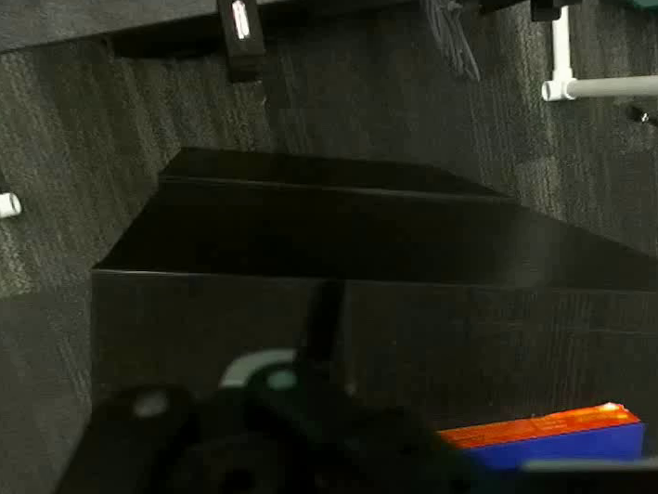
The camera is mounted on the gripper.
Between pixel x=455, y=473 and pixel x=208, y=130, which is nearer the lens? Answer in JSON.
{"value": "pixel x=455, y=473"}
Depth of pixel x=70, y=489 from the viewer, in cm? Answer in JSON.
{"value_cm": 9}
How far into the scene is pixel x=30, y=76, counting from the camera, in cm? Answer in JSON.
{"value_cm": 125}
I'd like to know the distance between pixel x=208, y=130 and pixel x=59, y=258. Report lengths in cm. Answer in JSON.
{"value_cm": 35}
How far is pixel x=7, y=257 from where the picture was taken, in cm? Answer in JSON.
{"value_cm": 129}
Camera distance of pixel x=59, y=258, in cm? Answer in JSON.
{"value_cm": 130}
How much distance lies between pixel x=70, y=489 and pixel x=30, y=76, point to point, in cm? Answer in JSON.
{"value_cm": 129}
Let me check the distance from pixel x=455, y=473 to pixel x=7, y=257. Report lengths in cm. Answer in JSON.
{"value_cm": 134}
